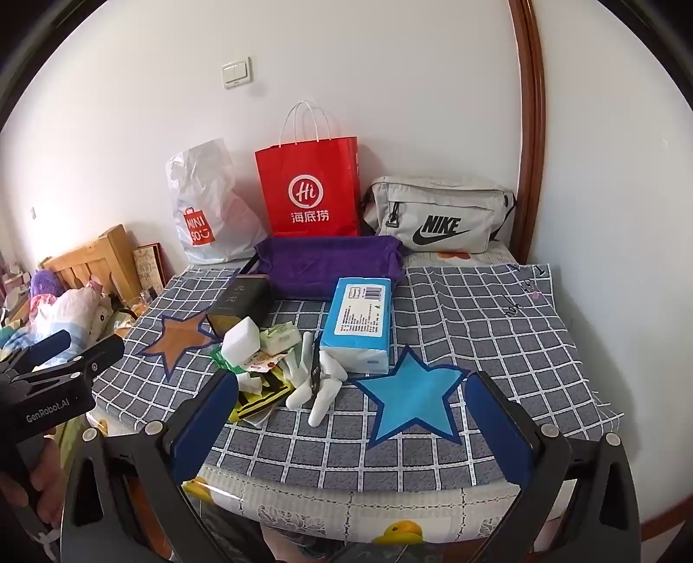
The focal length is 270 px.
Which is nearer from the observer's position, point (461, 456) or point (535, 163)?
point (461, 456)

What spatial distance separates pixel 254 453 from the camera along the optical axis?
0.27 meters

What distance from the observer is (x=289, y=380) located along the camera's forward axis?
32.5cm

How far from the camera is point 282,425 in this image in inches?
12.08

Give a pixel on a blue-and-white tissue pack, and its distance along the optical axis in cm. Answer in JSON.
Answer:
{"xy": [361, 325], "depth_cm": 36.5}

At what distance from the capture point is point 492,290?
0.50m

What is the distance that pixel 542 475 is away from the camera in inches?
1.72

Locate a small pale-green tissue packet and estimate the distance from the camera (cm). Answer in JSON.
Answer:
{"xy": [281, 338], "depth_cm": 36.2}

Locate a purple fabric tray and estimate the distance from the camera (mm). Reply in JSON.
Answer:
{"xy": [330, 263], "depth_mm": 613}

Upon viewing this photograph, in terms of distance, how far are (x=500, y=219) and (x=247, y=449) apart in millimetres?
715

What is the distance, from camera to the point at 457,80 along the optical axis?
49.5 centimetres

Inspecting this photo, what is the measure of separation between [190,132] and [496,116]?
2.957 ft

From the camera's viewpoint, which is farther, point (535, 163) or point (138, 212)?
point (138, 212)

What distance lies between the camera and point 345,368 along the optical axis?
367 millimetres

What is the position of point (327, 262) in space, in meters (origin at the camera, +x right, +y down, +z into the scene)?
(-0.057, -0.076, 0.617)

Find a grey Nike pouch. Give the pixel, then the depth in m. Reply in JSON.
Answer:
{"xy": [437, 221], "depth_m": 0.586}

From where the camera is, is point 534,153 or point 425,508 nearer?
point 425,508

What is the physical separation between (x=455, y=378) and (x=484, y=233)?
0.41 metres

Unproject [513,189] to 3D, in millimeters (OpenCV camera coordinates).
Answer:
(483, -318, 652)

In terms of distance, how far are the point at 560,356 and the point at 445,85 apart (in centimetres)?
68.2

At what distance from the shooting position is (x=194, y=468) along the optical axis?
63 mm

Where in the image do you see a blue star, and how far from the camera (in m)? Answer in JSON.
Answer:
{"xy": [411, 396], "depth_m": 0.325}
